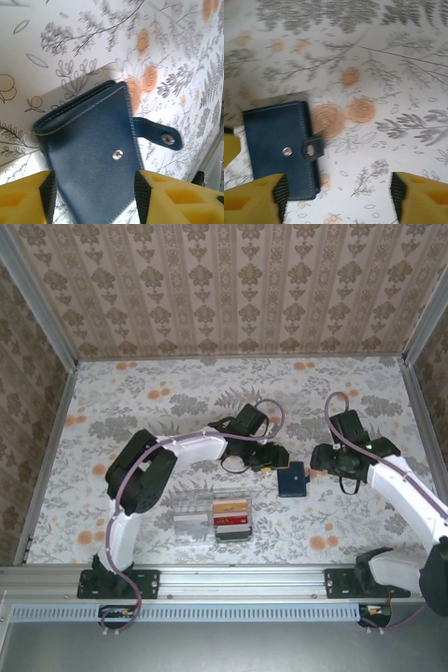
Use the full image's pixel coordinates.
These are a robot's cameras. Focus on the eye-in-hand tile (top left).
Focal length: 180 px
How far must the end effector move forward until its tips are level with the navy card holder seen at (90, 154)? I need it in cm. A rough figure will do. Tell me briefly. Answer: 3 centimetres in the pointing direction.
